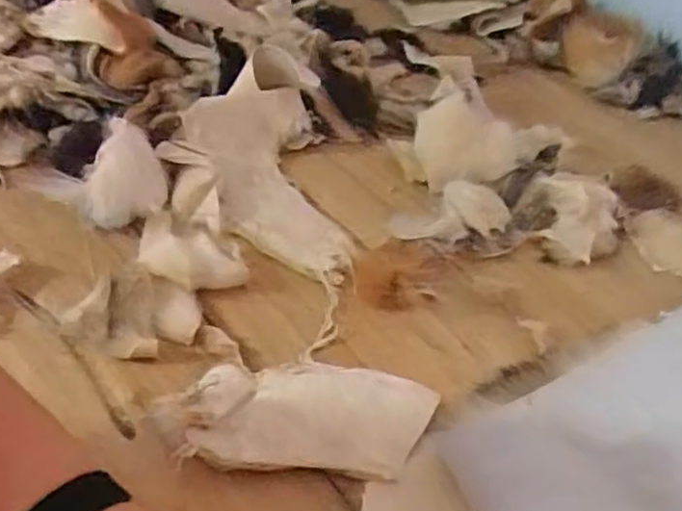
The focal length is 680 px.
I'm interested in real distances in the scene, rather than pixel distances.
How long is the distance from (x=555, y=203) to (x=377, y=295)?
20.5cm

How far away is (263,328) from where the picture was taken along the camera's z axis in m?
0.52

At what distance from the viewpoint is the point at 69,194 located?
1.884 ft

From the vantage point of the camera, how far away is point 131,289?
0.51 metres

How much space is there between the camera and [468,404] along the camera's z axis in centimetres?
47.0

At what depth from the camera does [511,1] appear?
3.004ft

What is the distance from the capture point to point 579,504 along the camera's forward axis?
1.276ft

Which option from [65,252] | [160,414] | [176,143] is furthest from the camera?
[176,143]

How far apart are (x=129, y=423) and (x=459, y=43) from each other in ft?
2.26

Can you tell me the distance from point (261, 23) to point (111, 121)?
27.9cm

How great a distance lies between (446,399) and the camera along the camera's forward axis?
475mm

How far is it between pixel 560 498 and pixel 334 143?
1.411ft

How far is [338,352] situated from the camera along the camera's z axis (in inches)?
19.81

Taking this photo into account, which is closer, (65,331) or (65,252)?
(65,331)

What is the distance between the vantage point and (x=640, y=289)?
0.59 m

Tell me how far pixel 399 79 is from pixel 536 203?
10.27 inches

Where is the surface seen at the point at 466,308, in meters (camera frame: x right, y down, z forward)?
(0.101, 0.043, 0.547)

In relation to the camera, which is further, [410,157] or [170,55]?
[170,55]

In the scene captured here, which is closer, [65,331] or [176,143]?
[65,331]

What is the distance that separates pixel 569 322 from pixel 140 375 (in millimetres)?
351

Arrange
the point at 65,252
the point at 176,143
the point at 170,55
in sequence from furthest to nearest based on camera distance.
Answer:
the point at 170,55 → the point at 176,143 → the point at 65,252

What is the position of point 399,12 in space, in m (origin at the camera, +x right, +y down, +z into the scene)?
(0.084, -0.349, 0.975)

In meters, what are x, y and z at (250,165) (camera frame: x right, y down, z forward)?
(-0.085, -0.085, 0.643)
